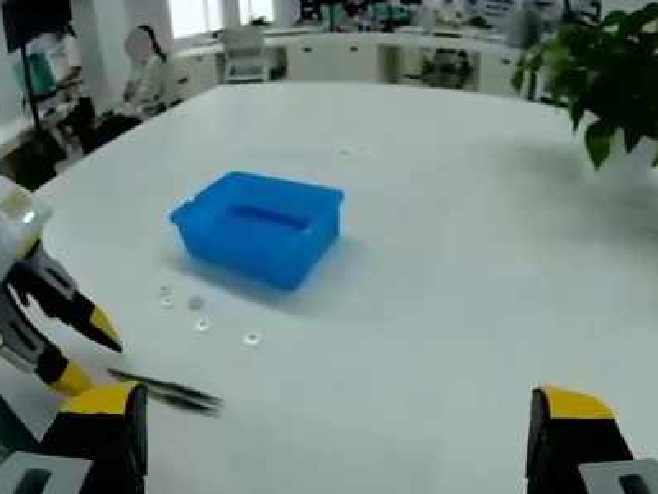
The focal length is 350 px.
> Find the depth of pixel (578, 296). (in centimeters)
About 29.6 centimeters from the camera.
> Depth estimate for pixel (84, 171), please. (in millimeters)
641 millimeters or so.
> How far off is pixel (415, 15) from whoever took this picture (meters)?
It's about 4.105 meters away.
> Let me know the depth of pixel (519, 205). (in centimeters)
About 43.0 centimeters.
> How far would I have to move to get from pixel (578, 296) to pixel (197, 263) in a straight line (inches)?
I get 16.5 inches.
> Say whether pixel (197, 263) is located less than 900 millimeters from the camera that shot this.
Yes.
